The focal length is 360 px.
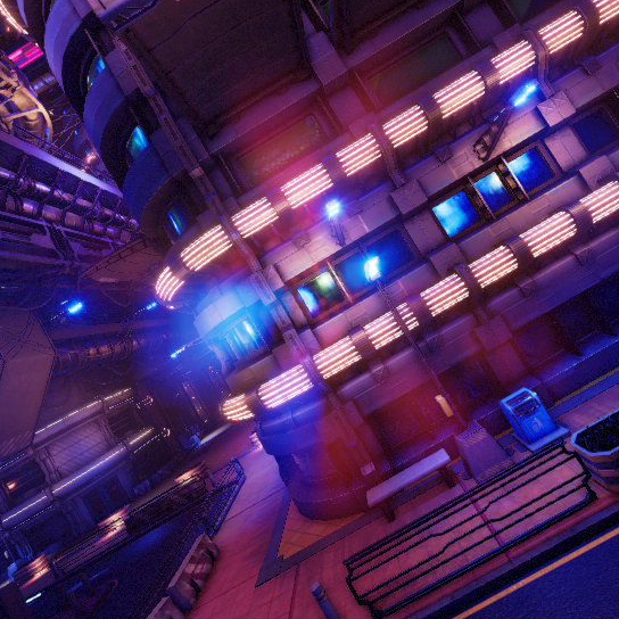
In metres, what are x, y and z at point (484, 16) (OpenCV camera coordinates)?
(5.52, -9.28, 10.81)

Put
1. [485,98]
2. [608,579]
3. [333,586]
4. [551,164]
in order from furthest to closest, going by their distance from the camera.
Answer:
1. [551,164]
2. [485,98]
3. [333,586]
4. [608,579]

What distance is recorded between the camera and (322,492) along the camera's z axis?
1199cm

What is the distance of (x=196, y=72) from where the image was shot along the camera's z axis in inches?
359

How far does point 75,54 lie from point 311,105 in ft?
27.9

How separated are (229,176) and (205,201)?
1.41 m

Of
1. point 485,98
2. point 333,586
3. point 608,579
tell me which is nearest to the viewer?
point 608,579

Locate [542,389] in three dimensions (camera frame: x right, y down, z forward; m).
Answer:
(6.70, 2.27, 10.46)

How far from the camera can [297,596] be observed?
9.37 m

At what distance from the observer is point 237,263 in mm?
11476

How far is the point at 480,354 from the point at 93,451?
3344 centimetres

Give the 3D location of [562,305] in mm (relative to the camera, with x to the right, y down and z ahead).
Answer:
(7770, -154, 10979)

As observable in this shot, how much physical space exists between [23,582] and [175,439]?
606 inches

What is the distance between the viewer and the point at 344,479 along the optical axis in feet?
37.2

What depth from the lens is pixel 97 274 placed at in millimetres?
17490

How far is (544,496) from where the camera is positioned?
707 centimetres

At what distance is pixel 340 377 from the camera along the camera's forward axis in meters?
11.2

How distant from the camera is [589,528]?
661 cm

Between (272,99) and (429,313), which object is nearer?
(429,313)

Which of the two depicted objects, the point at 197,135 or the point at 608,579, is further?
the point at 197,135

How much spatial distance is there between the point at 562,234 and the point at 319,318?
23.8 feet

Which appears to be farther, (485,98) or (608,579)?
(485,98)

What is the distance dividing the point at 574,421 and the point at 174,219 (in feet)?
44.0
